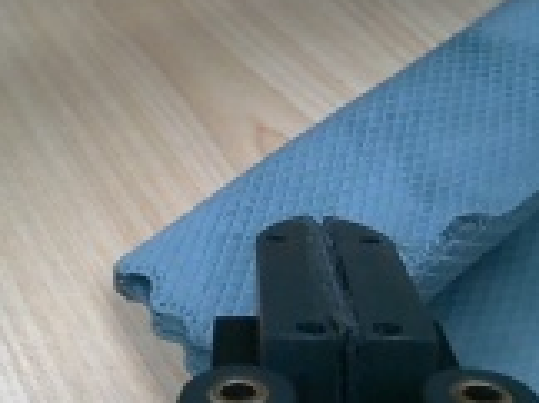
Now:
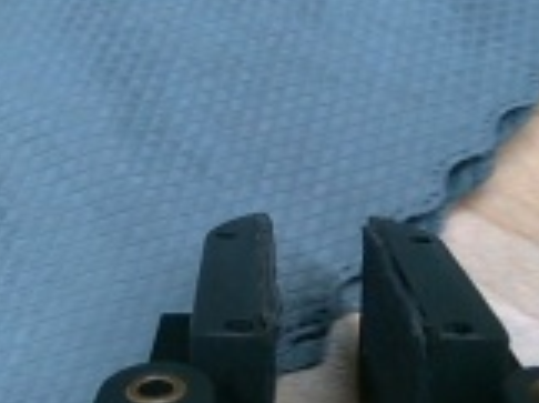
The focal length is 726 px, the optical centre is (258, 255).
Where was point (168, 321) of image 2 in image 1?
on the gripper
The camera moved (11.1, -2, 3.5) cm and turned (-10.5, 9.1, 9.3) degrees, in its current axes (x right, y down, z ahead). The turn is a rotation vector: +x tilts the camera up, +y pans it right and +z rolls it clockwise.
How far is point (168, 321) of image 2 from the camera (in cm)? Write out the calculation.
Match in image 1: it moves with the camera, so can't triangulate
Depth ~ 8.7 cm
